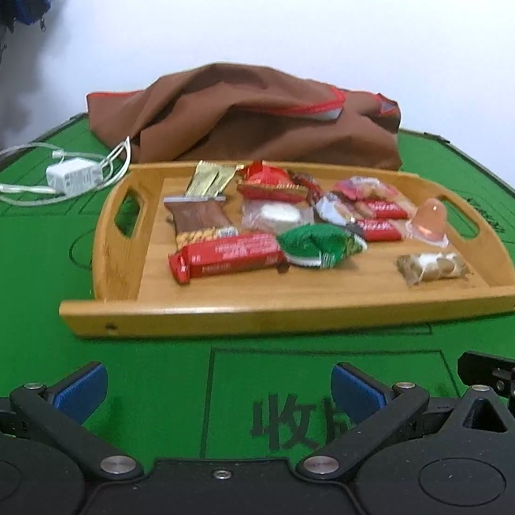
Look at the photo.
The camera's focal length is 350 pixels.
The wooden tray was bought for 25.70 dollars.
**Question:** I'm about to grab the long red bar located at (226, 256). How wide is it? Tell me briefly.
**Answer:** Somewhere near 2.8 cm.

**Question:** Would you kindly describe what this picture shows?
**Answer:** A wooden tray of assorted wrapped snacks sits on a green surface, with a brown cloth item behind it, a white adapter and cable to the left, and black gripper parts with blue pads in the foreground.

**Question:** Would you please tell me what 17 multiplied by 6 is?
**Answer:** 17 multiplied by 6 is 102.

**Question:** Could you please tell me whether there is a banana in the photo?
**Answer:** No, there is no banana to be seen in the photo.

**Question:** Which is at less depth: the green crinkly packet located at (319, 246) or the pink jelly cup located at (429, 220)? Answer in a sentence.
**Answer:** The nearer one is the green crinkly packet.

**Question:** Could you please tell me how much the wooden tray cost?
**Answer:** 25.70 dollars

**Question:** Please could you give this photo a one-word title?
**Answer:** Snacks

